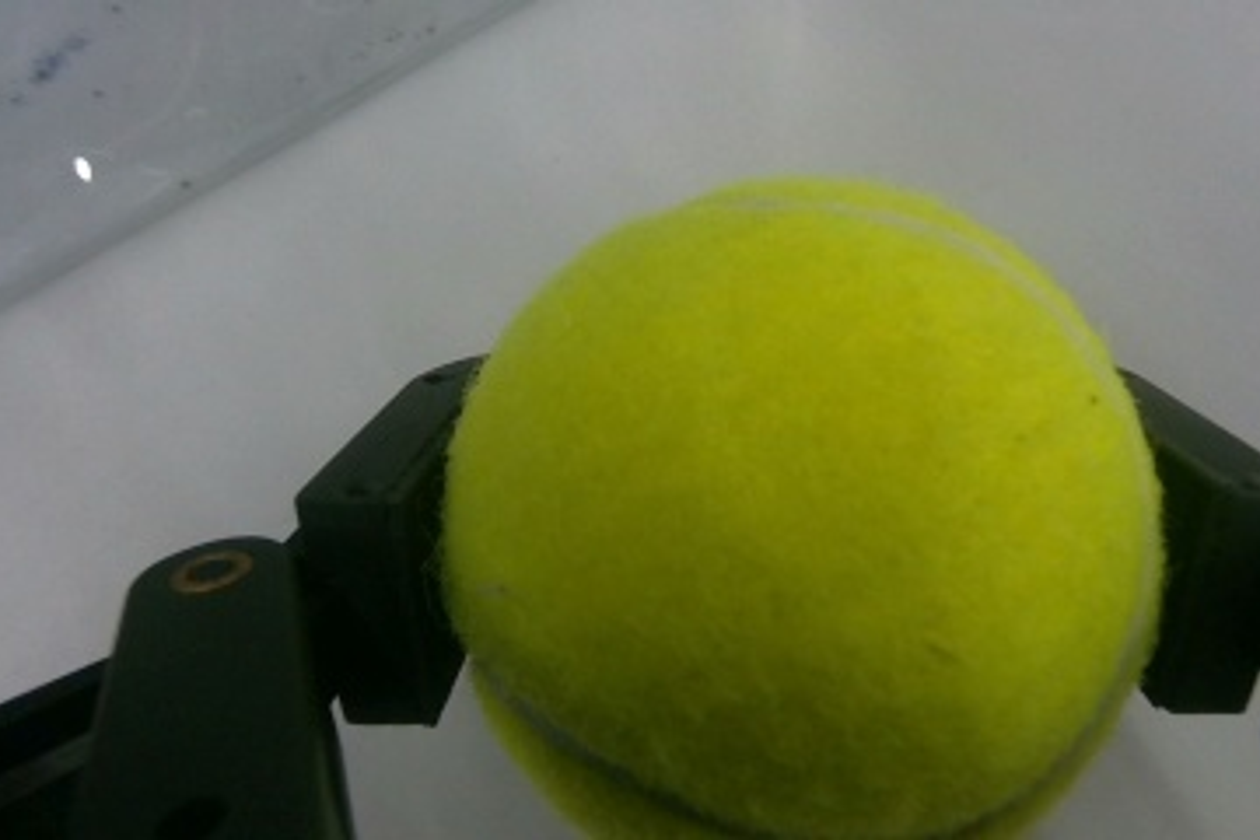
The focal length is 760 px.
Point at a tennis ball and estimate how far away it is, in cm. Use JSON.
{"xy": [803, 568], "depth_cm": 5.9}
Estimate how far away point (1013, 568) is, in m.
0.060
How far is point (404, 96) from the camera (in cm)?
12.5
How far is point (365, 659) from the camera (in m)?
0.073
